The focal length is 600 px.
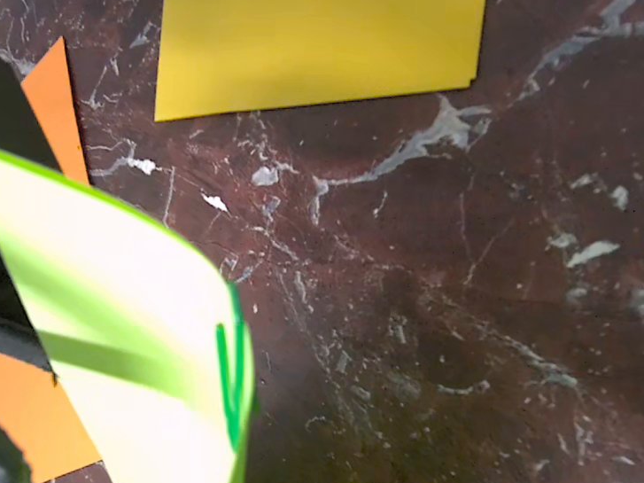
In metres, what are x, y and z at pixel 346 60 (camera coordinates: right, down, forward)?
(0.007, -0.056, 0.220)

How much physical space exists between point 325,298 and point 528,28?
9.7cm

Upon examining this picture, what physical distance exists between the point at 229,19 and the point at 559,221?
153 mm

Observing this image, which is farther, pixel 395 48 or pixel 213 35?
pixel 213 35

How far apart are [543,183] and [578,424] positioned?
63 mm

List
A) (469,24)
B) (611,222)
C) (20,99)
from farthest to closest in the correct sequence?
(469,24), (611,222), (20,99)

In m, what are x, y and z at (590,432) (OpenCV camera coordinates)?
(0.070, 0.048, 0.161)

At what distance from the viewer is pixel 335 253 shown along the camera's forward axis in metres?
0.21

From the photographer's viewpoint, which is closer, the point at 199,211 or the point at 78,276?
the point at 78,276

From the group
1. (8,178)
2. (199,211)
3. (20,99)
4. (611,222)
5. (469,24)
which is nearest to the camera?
(8,178)

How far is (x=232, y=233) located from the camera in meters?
0.24

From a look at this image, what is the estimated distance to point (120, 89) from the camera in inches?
11.68

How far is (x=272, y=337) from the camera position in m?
0.23

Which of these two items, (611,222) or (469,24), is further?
(469,24)

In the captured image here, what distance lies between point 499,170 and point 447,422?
2.80 inches

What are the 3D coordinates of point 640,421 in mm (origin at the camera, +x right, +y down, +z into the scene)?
(80, 43, 155)

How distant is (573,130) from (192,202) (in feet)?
0.49

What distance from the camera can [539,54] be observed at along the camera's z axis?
0.603 feet

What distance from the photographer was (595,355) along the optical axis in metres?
0.16

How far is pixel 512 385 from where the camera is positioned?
0.570ft

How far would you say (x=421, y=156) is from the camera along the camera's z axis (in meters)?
0.20

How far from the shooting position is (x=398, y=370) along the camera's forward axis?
0.637 feet

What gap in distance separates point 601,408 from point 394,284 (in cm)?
6.9
